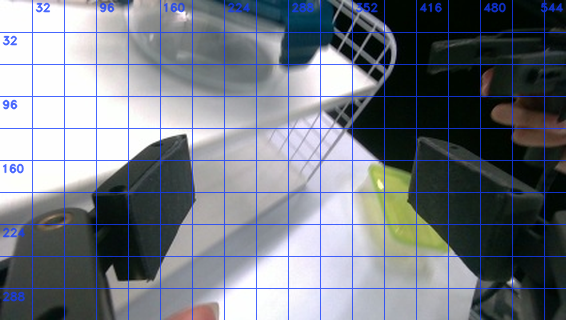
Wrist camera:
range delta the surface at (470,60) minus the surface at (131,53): 5 cm
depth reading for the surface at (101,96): 16 cm
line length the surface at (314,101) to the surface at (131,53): 14 cm
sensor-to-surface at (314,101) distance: 25 cm
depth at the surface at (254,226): 38 cm
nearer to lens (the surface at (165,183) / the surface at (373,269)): The surface at (165,183)
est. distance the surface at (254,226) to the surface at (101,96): 26 cm
